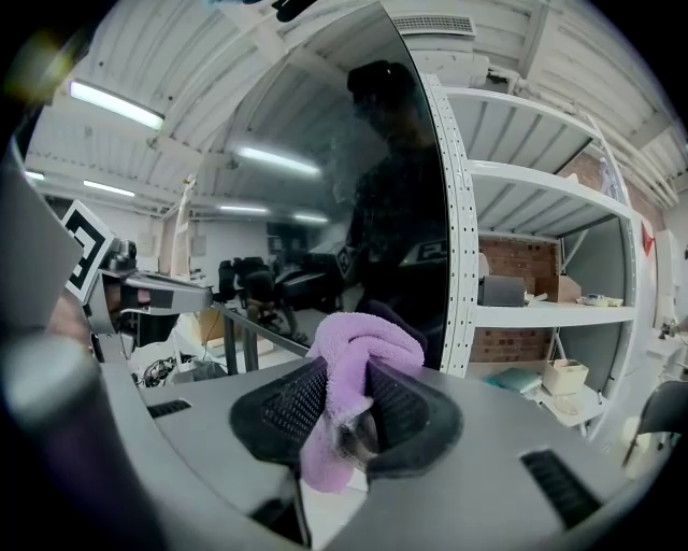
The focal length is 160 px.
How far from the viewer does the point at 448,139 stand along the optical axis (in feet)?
1.224

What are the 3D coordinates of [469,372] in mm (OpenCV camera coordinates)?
(727, 579, 731)

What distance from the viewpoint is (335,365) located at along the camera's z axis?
0.095m

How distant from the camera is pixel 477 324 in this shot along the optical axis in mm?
350

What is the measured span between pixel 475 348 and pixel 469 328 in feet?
2.794

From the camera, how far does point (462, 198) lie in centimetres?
36.7

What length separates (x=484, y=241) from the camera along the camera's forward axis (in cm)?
87.6

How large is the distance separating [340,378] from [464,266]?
428mm

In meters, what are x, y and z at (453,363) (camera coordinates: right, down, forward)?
(0.295, 0.243, 0.366)

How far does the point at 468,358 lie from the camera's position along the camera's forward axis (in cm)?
35.1

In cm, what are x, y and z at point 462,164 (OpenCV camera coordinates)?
(34.7, -32.9, 36.3)

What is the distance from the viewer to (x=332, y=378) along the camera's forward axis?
9.2 cm

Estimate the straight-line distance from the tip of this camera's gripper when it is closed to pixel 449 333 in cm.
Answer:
40.5

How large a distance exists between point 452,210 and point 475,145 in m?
0.770

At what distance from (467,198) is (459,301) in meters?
0.285

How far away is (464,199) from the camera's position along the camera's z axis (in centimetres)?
36.5

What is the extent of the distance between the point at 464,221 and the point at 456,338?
31.6 centimetres

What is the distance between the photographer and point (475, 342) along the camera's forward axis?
2.904 feet

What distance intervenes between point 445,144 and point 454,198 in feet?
0.641
